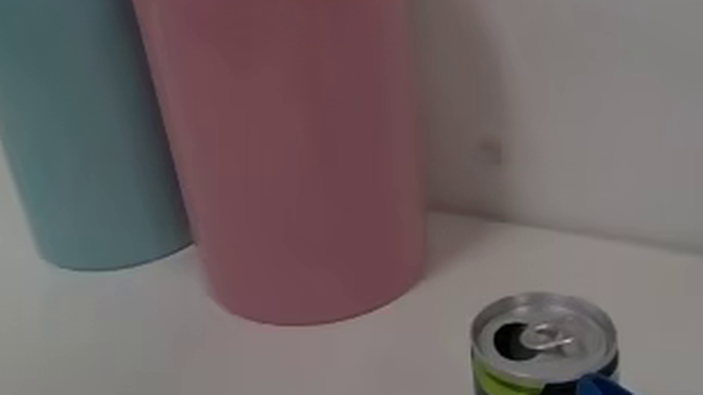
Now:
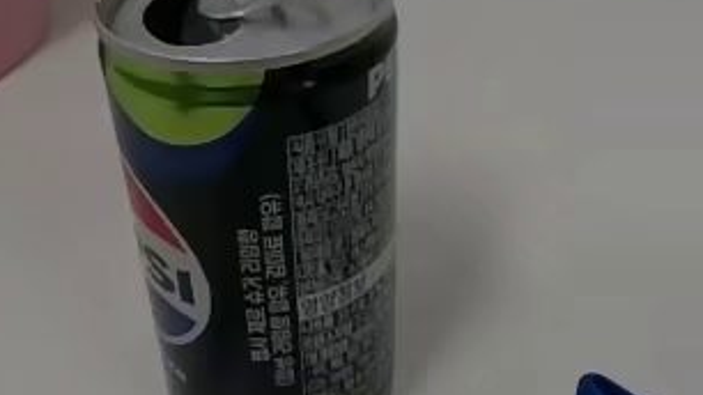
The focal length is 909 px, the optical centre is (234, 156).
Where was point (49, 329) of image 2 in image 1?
out of view
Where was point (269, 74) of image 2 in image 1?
[547, 385]
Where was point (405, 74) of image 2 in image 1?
[673, 341]
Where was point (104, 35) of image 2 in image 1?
[474, 347]
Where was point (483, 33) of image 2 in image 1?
out of view
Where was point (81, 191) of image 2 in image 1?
[442, 390]
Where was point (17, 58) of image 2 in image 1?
[405, 287]
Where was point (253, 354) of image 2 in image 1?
out of view
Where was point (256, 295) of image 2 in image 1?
out of view
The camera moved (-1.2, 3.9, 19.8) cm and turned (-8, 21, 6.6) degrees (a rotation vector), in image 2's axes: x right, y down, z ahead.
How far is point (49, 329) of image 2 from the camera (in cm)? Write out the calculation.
Match in image 1: out of view, so can't triangulate
Estimated depth ≈ 23.5 cm
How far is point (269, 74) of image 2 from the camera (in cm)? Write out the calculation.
Match in image 1: (547, 385)
Lens distortion: small
Without the rotation = (547, 385) rotated by (8, -21, -6.6) degrees = (215, 228)
Shift in y = 228 - 74 = 154 px
Pixels from centre = 228 - 156 = 72 px
Depth = (focal length * move down - pixels from centre * move ahead) / shift = (909 * 3.9 - 72 * 19.8) / 154 = (3545.1 - 1425.6) / 154 = 2119.5 / 154 = 13.8 cm
